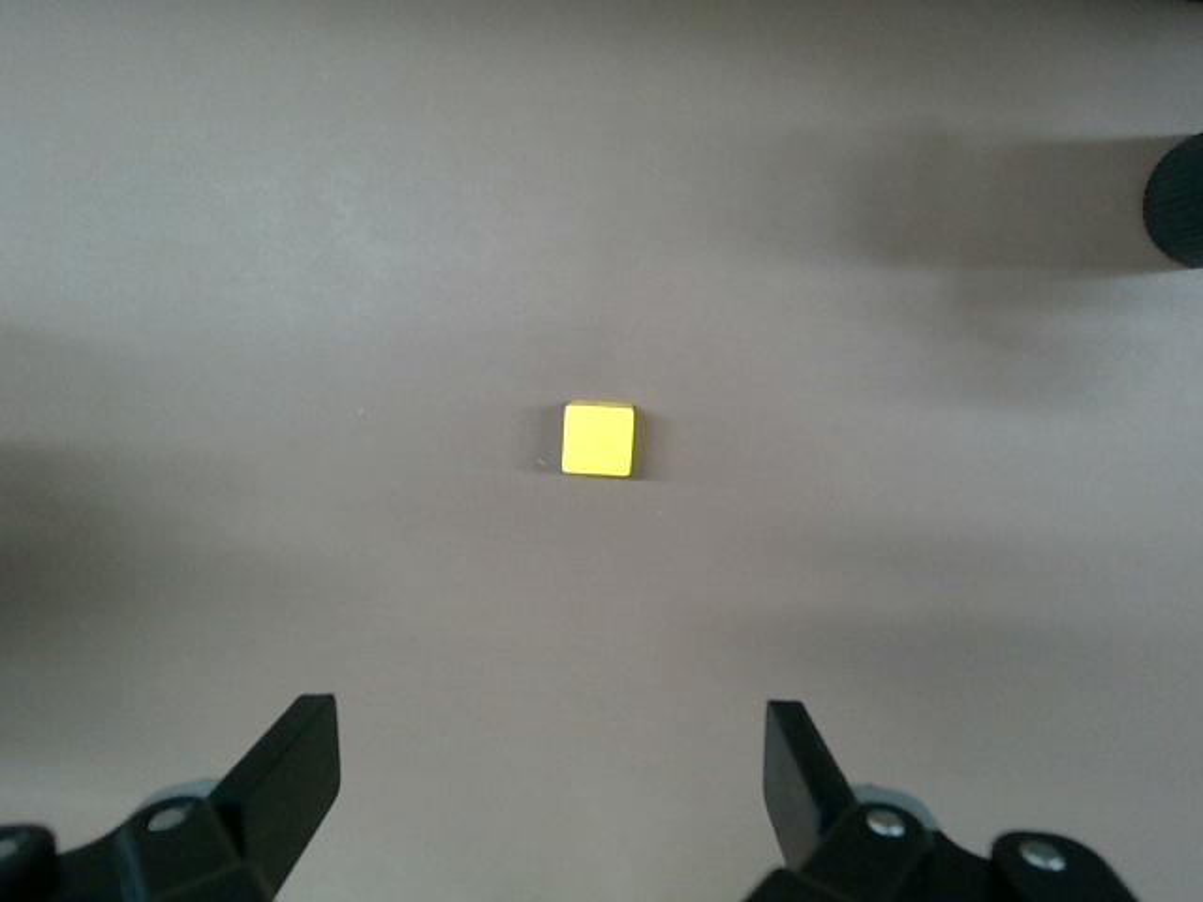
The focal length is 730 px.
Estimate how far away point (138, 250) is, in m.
0.574
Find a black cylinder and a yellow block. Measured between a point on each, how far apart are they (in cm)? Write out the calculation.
Black cylinder: at (1171, 217), depth ≈ 50.5 cm
Yellow block: at (598, 427), depth ≈ 51.6 cm
Difference across the image ≈ 42.8 cm
Depth difference = 51.6 − 50.5 = 1.1 cm
Total distance = √(difference across the image² + depth difference²) = √(42.8² + 1.1²) = 42.8 cm
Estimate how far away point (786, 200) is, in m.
0.546
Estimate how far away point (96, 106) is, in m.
0.561
